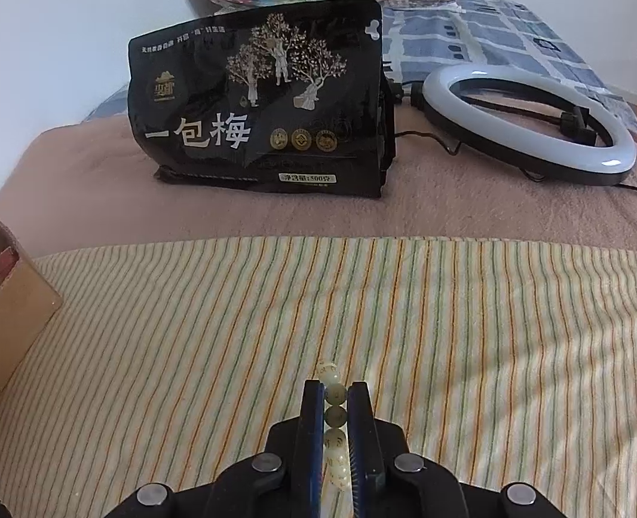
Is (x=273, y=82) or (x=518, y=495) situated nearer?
(x=518, y=495)

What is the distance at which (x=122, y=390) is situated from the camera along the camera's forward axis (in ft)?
0.667

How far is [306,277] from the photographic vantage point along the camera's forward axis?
0.240 m

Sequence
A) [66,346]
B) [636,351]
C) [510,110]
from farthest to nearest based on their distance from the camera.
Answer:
[510,110] > [66,346] > [636,351]

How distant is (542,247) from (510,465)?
0.154m

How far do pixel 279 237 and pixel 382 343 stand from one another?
107 mm

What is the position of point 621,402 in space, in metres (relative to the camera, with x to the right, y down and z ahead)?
(0.181, 0.080, 0.151)

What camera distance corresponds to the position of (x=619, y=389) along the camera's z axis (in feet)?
0.513

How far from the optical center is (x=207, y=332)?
224 millimetres

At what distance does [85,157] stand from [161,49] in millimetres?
255

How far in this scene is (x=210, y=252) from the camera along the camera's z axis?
0.266 metres

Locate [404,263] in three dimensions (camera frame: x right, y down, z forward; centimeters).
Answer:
(5.6, 0.3, 23.7)

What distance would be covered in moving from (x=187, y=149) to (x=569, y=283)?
0.324 m

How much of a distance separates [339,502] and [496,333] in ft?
0.424

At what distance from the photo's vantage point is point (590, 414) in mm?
152

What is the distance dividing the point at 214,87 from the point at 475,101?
10.85 inches

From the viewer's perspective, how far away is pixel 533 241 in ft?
0.770

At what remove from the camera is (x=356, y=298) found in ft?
0.734

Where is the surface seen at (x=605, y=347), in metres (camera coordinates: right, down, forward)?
(0.179, 0.050, 0.173)

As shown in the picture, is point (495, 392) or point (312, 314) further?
point (312, 314)

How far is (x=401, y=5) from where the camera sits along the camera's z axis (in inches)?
31.17

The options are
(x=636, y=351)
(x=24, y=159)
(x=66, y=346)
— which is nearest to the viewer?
(x=636, y=351)
